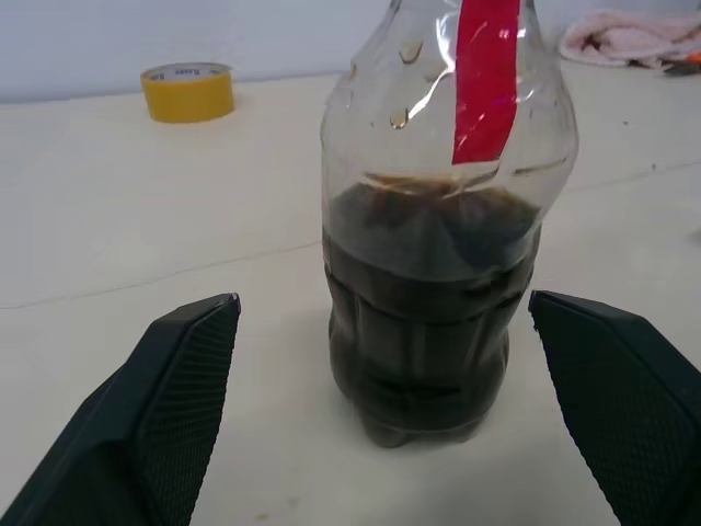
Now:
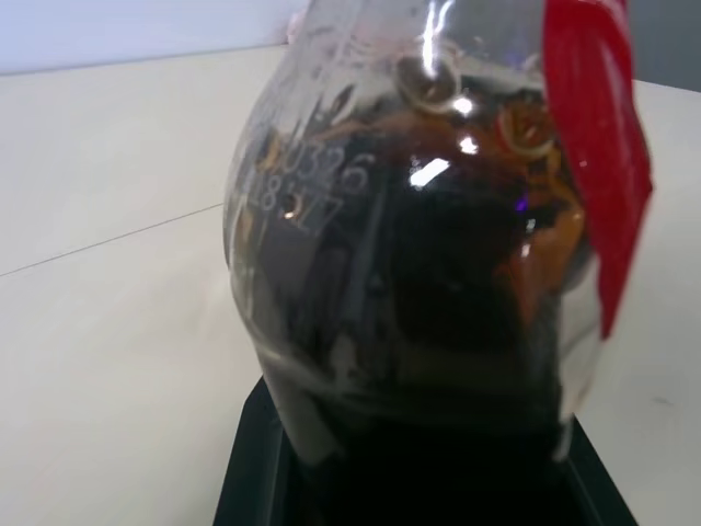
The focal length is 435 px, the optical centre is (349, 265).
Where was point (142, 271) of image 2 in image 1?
[562, 227]
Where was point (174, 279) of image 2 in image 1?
[594, 238]
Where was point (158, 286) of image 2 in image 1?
[583, 240]
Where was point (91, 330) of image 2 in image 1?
[552, 263]
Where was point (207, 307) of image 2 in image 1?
[638, 262]
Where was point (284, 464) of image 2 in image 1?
on the gripper
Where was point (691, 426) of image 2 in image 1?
out of view
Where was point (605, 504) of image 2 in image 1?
on the gripper
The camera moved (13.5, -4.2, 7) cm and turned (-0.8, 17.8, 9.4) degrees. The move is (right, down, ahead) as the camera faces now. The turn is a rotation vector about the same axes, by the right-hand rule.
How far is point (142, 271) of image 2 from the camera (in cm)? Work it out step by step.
Same point in image 1: (562, 227)
Lens distortion: small
Without the rotation = (562, 227) rotated by (0.8, -17.8, -9.4) degrees = (405, 204)
Parallax in x = 405 - 142 = 263 px
Pixels from centre = 405 - 349 = 56 px
Depth = (focal length * move right - pixels from centre * move ahead) / parallax = (435 * 13.5 - 56 * 7) / 263 = (5872.5 - 392) / 263 = 5480.5 / 263 = 20.8 cm
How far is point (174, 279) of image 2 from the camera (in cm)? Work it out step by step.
Same point in image 1: (594, 238)
Lens distortion: small
Without the rotation = (594, 238) rotated by (0.8, -17.8, -9.4) degrees = (432, 210)
Parallax in x = 432 - 174 = 258 px
Pixels from centre = 432 - 349 = 83 px
Depth = (focal length * move right - pixels from centre * move ahead) / parallax = (435 * 13.5 - 83 * 7) / 258 = (5872.5 - 581) / 258 = 5291.5 / 258 = 20.5 cm
